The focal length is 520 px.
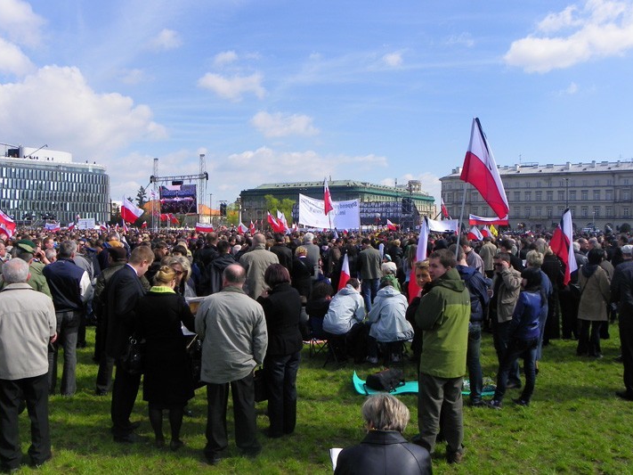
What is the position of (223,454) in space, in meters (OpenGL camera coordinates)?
(-0.99, -2.33, -5.59)

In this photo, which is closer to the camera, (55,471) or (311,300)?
(55,471)

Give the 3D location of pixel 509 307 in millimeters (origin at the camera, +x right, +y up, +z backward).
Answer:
(2754, -1003, -7374)

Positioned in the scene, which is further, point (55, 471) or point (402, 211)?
point (402, 211)

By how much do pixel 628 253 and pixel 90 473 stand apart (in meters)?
8.51

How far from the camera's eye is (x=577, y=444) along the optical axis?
233 inches

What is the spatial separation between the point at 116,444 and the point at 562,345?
8504mm

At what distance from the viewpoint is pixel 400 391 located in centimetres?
751

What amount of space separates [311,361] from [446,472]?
14.1 ft

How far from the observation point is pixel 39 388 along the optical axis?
5355mm

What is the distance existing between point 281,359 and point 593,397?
15.6 ft

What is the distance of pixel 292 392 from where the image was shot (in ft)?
20.1

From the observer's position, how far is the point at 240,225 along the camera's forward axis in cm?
3078

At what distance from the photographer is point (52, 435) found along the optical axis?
20.2 feet

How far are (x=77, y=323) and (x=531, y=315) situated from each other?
6059 millimetres

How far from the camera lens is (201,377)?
552cm

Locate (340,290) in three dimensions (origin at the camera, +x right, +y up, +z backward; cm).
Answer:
(44, -97, -945)

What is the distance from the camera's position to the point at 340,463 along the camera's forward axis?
291 cm

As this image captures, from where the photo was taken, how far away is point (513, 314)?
22.7ft

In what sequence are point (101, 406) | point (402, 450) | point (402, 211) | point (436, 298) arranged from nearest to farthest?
point (402, 450) → point (436, 298) → point (101, 406) → point (402, 211)

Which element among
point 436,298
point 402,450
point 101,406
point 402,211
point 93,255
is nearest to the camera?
point 402,450

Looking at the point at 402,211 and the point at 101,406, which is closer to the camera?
the point at 101,406

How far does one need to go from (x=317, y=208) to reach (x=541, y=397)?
12905 millimetres
